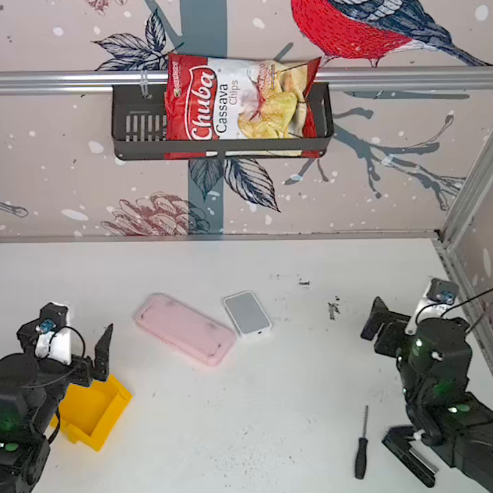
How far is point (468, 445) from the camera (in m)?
0.577
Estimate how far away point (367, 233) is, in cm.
127.5
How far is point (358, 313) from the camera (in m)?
1.090
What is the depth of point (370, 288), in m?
1.133
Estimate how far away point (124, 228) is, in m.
1.256
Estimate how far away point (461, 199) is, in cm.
118.9
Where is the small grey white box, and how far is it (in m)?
(247, 316), 1.062 m
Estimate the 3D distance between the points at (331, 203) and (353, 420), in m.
0.534
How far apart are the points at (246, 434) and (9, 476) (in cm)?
46.2
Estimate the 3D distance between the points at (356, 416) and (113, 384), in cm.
45.7
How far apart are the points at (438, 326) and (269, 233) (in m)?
0.650
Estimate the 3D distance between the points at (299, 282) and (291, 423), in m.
0.348
